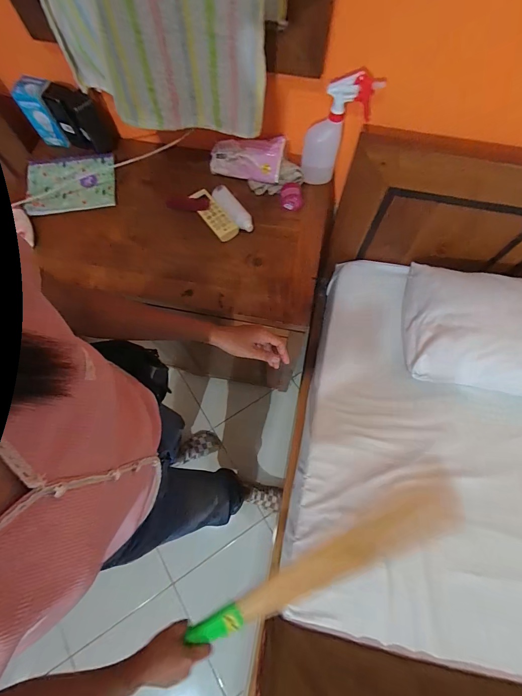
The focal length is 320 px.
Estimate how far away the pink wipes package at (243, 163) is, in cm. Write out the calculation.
Edge pixels: (210, 160), (282, 160)
Real span parallel to the image plane ≈ 17.5 cm
Apparent span = 282 − 210 = 72 px
Depth = focal length × real span ÷ apparent span = 320 × 17.5 ÷ 72 = 77.8 cm
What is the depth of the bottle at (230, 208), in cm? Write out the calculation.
Edge pixels: (214, 188), (252, 231)
Real span parallel to the image plane ≈ 13.4 cm
Apparent span = √((252 − 214)² + (231 − 188)²) = 57 px
Depth = focal length × real span ÷ apparent span = 320 × 13.4 ÷ 57 = 75.2 cm
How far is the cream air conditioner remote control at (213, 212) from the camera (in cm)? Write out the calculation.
Edge pixels: (194, 193), (233, 238)
Real span parallel to the image plane ≈ 14.1 cm
Apparent span = √((233 − 194)² + (238 − 193)²) = 60 px
Depth = focal length × real span ÷ apparent span = 320 × 14.1 ÷ 60 = 75.2 cm
